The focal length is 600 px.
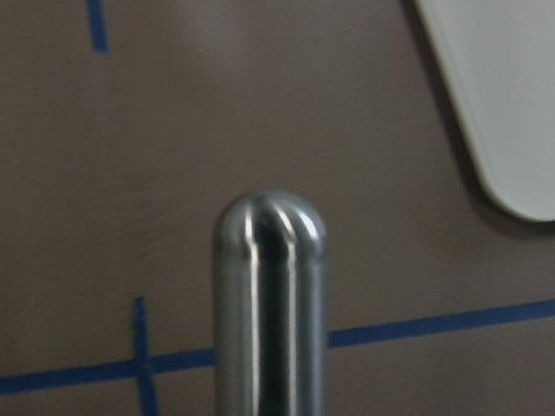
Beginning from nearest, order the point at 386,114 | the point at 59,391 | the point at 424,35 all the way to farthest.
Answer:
1. the point at 59,391
2. the point at 386,114
3. the point at 424,35

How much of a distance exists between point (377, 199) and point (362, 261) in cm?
4.5

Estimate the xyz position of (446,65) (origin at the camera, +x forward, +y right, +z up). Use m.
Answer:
(0.446, 0.123, 0.104)

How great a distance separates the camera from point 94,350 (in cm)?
34.0

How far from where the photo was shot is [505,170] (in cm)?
42.1

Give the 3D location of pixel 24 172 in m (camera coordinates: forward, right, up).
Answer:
(0.371, -0.162, 0.023)

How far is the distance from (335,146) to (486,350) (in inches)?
6.27

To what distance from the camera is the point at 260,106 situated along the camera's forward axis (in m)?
0.41

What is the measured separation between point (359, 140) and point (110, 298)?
0.20 metres

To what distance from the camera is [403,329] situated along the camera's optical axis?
374 mm

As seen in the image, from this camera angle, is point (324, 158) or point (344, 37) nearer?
point (324, 158)

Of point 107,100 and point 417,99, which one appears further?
point 417,99

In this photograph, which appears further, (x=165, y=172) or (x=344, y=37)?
(x=344, y=37)

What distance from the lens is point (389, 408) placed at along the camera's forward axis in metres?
0.36

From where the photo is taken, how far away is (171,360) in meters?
0.34

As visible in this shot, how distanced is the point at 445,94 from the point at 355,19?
0.282 feet

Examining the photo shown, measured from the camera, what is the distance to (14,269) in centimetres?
34.9

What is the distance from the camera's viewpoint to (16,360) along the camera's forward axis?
33.2 cm

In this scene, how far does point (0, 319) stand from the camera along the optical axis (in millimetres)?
338

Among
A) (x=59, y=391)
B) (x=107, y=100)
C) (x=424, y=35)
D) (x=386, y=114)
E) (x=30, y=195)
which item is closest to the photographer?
(x=59, y=391)

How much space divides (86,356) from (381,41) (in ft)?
0.98

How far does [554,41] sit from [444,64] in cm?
9.3

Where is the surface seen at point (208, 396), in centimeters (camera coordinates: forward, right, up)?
(34.2, -4.0, -10.8)
